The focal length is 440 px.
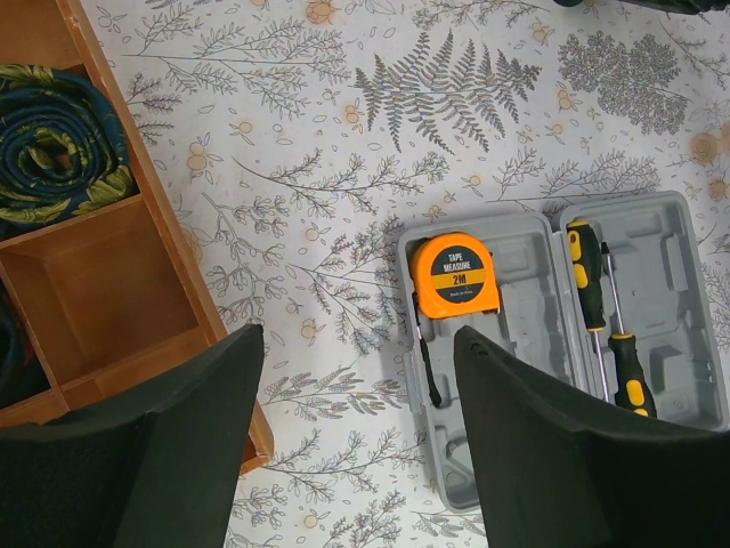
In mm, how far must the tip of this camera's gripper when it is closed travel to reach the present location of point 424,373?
173

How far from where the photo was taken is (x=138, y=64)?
30.2 cm

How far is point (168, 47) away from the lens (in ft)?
1.007

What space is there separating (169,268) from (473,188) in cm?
23.0

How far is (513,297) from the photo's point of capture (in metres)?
0.328

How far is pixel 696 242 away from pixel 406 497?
305 mm

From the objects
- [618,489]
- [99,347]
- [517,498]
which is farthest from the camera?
[99,347]

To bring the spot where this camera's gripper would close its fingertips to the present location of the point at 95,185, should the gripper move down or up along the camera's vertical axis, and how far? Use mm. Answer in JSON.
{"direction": "up", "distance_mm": 71}

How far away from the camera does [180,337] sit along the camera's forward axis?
257mm

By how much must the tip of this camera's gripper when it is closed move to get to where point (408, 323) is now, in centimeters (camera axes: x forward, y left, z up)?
(16.4, -3.3, -1.2)

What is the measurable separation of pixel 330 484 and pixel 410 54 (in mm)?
326

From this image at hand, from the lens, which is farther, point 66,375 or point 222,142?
point 222,142

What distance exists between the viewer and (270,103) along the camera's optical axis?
1.046 feet

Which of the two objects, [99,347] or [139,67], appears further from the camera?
[139,67]

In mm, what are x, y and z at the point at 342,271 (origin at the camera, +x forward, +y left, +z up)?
(322, 18, 7)

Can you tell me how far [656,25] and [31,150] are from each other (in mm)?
493

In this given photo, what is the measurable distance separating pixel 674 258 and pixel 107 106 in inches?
16.53

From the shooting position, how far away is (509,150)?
354 mm

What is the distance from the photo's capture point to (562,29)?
0.370 m

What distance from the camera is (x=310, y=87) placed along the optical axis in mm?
325

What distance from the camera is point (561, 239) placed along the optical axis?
33.2 cm

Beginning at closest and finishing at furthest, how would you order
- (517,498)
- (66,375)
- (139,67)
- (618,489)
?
(618,489)
(517,498)
(66,375)
(139,67)

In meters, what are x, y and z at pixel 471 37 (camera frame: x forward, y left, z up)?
(0.353, -0.084, 0.195)

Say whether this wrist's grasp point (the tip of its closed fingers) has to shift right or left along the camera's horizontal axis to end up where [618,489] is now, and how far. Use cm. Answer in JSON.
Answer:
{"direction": "right", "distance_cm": 3.5}

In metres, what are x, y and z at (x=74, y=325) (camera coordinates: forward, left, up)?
(0.280, 0.187, -0.029)

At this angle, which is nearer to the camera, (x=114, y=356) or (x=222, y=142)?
(x=114, y=356)

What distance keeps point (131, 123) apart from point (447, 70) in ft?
0.766
